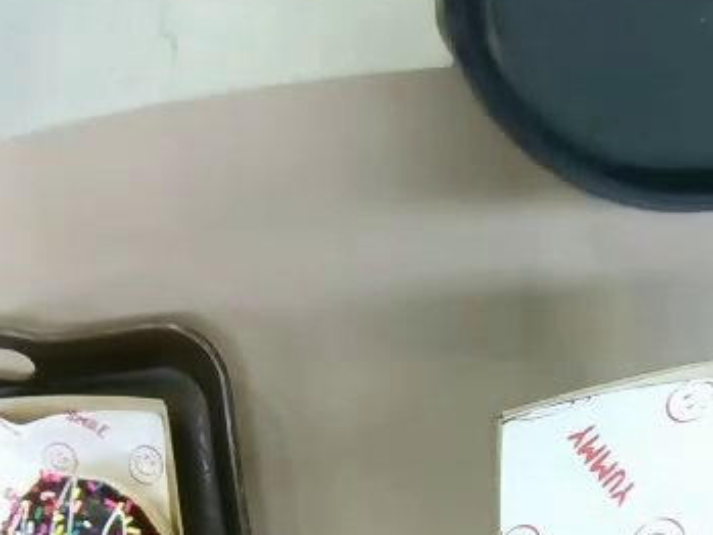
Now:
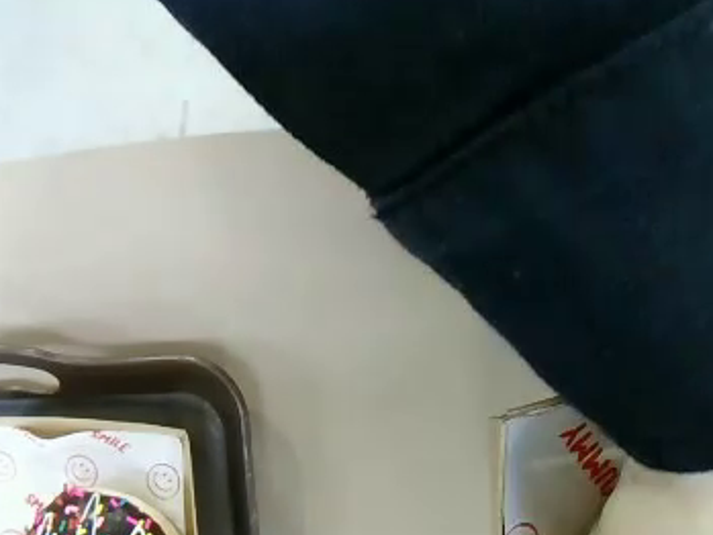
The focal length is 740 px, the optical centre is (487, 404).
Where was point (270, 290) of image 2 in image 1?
[250, 254]
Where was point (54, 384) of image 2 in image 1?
[29, 370]
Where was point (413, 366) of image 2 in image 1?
[405, 324]
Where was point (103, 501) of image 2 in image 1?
[80, 484]
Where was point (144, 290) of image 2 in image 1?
[119, 264]
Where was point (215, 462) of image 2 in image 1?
[199, 440]
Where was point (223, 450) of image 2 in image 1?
[207, 427]
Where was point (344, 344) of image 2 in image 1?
[330, 305]
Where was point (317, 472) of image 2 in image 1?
[309, 445]
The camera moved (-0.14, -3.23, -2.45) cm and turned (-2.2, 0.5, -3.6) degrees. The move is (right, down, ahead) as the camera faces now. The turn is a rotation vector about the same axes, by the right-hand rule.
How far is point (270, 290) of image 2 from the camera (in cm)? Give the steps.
Match in image 1: (250, 254)
Lens distortion: too large to triangulate
Depth by eye ≈ 33.4 cm
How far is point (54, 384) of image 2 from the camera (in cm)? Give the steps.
Match in image 1: (29, 370)
Lens distortion: too large to triangulate
Depth by eye ≈ 32.5 cm
